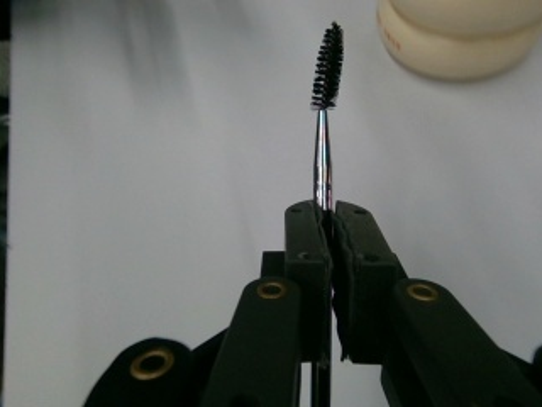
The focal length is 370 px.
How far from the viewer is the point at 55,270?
215 mm

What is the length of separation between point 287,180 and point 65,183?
0.144 metres

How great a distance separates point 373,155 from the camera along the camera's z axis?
216 millimetres

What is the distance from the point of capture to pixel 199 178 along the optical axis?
0.227m

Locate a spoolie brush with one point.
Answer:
(324, 102)

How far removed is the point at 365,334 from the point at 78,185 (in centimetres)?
22.0

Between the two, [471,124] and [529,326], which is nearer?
[529,326]

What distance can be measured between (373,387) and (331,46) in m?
0.144

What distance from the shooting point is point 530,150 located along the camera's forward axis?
0.202 metres

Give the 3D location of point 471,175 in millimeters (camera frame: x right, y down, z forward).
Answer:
(113, -16, 201)

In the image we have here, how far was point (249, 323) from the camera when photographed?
62mm

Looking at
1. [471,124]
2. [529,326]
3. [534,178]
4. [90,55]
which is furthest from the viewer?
[90,55]

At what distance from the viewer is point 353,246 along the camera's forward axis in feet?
0.267

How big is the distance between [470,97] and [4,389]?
30.6cm

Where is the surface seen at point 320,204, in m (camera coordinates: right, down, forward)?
(0.015, 0.000, 0.110)

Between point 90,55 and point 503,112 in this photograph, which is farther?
point 90,55

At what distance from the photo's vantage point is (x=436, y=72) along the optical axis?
22.3 centimetres

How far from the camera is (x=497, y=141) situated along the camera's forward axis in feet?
0.681
